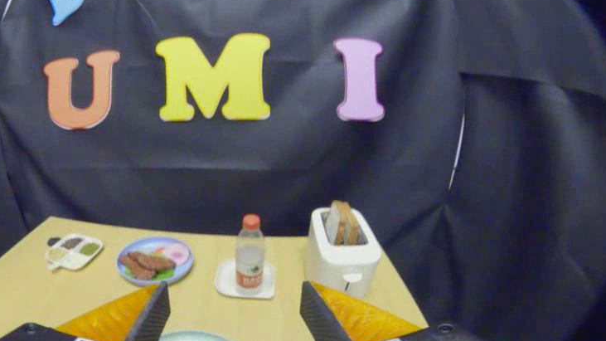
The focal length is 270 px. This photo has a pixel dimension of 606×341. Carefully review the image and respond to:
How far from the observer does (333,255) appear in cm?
46.7

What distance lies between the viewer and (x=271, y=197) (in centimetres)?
86.4

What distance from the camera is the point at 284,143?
0.819 m

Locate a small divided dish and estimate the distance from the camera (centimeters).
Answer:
[75,251], 49.7 centimeters

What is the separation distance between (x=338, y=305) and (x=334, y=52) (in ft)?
2.717

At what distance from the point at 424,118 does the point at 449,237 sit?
0.506 meters

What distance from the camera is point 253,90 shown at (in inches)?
29.91

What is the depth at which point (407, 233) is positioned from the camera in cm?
98.9

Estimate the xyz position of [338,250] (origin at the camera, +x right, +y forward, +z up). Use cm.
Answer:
(7.2, 47.6, -16.9)

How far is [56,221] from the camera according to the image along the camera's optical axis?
63.8cm

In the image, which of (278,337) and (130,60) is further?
(130,60)

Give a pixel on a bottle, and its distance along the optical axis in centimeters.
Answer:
(249, 255), 48.2 centimeters

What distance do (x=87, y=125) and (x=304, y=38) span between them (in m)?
0.789

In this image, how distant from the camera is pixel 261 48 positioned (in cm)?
72.8

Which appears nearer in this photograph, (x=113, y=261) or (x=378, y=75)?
(x=113, y=261)

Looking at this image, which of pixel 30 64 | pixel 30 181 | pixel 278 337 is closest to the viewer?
pixel 278 337

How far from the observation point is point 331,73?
2.572 ft

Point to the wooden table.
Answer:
(15, 291)

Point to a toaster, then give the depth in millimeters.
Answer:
(341, 251), 475 millimeters

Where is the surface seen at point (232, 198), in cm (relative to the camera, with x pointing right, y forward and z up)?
(-22.5, 83.9, -10.5)

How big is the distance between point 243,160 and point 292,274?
41.5 centimetres
